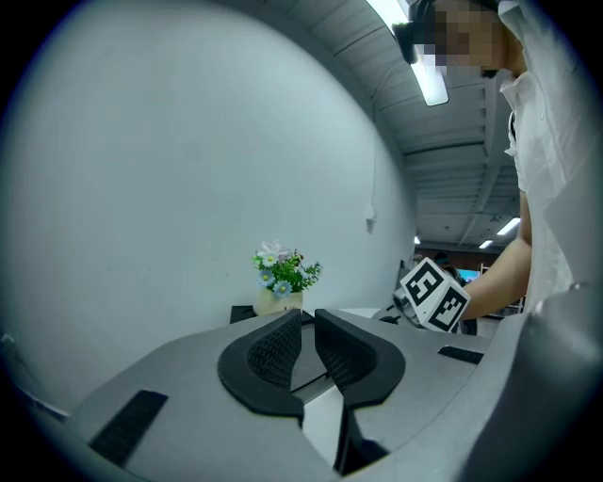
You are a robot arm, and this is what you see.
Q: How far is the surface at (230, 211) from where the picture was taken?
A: About 0.368 metres.
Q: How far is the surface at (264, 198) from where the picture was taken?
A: About 0.431 metres.
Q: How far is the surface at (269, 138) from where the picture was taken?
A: About 0.422 metres.
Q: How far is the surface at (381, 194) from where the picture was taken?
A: About 1.010 metres.
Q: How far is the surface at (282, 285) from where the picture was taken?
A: About 0.262 metres.
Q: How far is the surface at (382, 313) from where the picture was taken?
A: About 0.232 metres.
